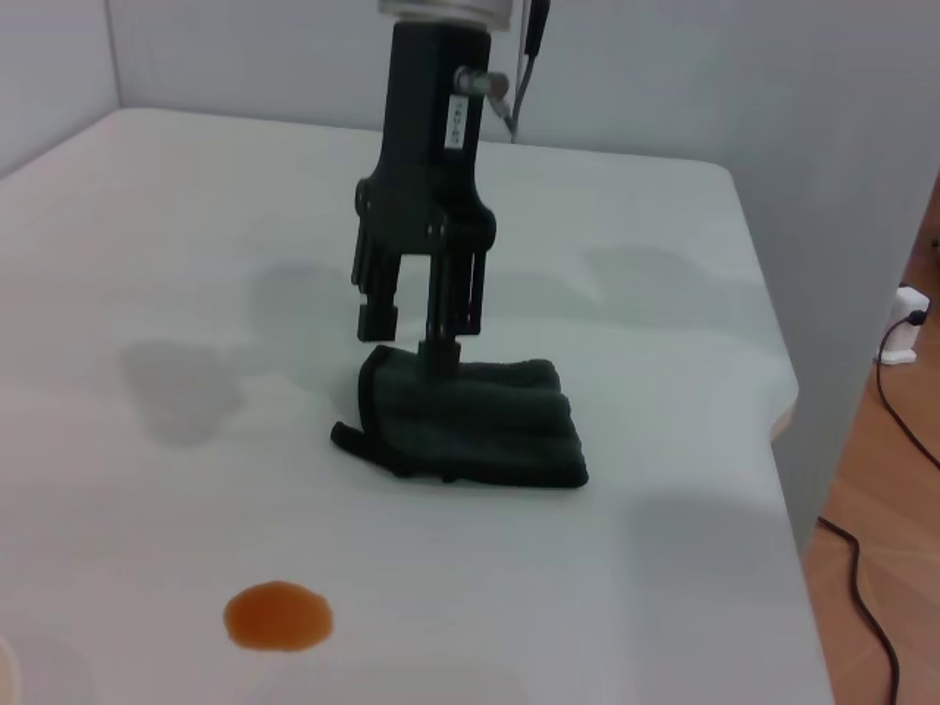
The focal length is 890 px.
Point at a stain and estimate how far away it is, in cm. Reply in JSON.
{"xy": [275, 616], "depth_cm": 35.4}
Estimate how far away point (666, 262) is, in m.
0.66
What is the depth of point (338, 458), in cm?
44.0
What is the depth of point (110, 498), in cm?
40.7
